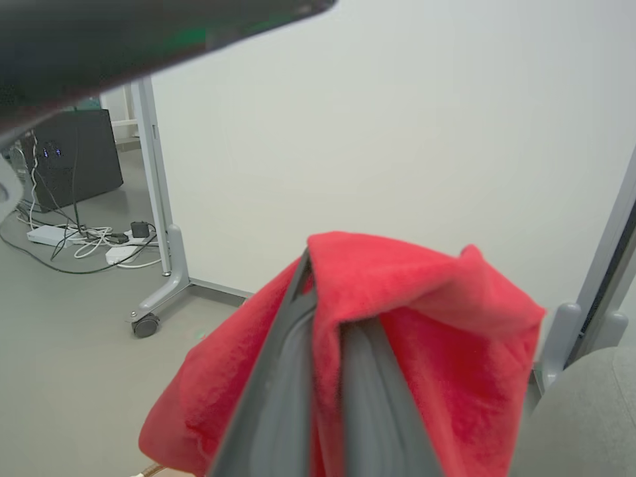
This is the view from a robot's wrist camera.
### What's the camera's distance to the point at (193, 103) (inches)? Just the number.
29.2

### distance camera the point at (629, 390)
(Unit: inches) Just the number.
12.2

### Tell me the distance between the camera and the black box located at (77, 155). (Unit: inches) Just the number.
71.1

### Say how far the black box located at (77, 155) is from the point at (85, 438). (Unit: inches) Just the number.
67.5

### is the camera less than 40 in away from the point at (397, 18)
yes

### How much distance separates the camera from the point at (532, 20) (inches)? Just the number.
18.3

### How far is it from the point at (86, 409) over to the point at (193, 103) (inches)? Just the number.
27.2

